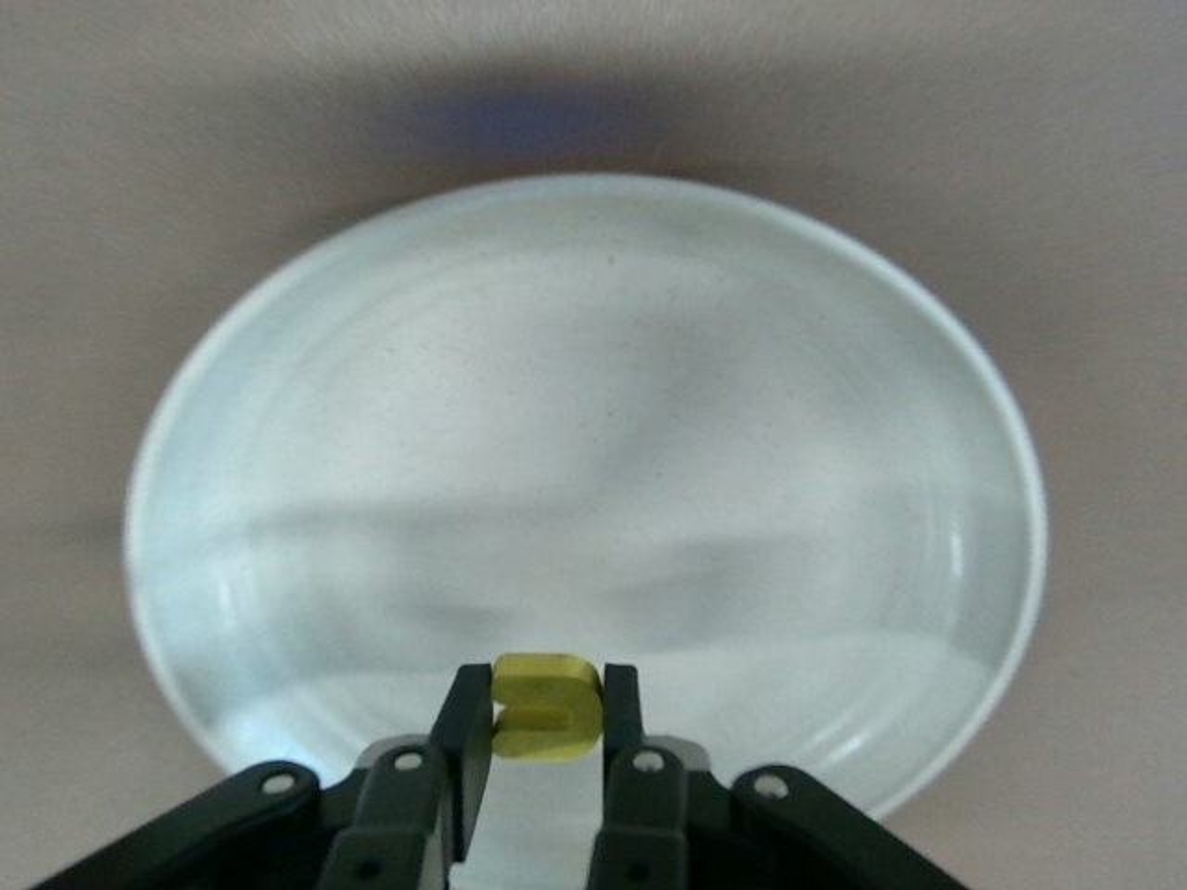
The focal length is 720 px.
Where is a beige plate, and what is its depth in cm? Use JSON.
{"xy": [574, 427], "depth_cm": 16.1}
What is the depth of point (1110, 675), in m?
0.203
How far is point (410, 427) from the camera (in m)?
0.160
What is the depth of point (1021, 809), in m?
0.229
